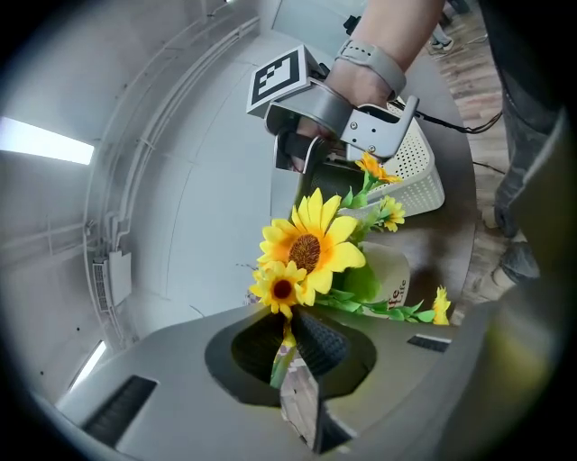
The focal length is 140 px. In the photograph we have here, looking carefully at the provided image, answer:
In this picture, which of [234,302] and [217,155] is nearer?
[217,155]

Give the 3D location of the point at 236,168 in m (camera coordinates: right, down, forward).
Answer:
(-0.816, -0.942, 1.897)

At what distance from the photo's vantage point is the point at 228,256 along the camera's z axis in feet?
6.92

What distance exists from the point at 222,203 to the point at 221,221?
29.4cm

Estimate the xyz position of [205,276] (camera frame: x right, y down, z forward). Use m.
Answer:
(-1.447, 0.795, 2.035)

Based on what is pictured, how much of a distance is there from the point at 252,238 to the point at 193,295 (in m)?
1.55

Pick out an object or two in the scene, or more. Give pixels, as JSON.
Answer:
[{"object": "basket", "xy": [416, 172]}]

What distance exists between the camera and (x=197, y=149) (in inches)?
65.11

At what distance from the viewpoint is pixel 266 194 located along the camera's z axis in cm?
210.9

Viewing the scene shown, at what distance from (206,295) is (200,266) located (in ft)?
1.95

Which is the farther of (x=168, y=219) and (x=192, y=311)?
(x=192, y=311)

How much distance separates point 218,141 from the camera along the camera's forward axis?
5.670 ft

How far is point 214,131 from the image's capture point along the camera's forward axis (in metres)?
1.67

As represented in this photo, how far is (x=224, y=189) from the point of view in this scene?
1.91 m

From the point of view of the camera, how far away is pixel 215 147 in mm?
1729

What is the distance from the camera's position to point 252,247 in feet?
7.24

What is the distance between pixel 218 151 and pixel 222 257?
1685mm
